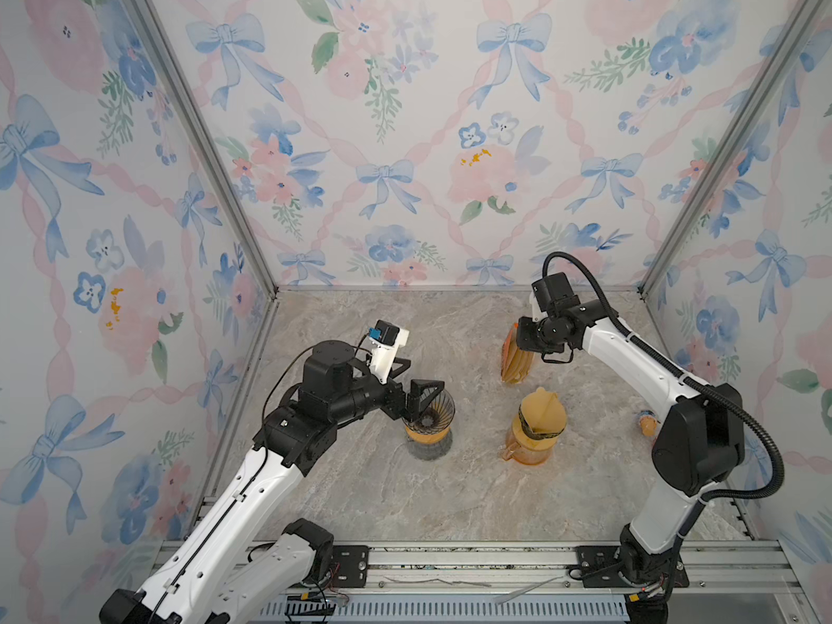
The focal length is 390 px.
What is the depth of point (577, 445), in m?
0.922
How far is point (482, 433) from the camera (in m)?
0.938
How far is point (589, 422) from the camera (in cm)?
96.2
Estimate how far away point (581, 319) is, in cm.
63.2
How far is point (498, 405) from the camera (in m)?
0.987
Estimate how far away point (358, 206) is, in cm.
106.5
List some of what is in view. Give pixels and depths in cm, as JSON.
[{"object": "left wooden dripper ring", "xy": [432, 438], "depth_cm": 81.5}, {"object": "clear grey glass pitcher", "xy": [435, 450], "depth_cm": 86.1}, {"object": "orange glass carafe", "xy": [524, 456], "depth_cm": 89.4}]
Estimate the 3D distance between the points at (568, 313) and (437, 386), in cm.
25.0
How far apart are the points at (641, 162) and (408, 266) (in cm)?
68.7
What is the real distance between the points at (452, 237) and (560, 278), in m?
0.496
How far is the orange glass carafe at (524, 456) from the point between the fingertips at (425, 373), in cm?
36.4
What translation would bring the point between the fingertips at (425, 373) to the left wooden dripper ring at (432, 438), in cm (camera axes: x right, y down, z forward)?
1.1, 14.8, 11.8
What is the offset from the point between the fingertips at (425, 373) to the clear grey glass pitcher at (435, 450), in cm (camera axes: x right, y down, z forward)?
1.6, 18.8, 16.5
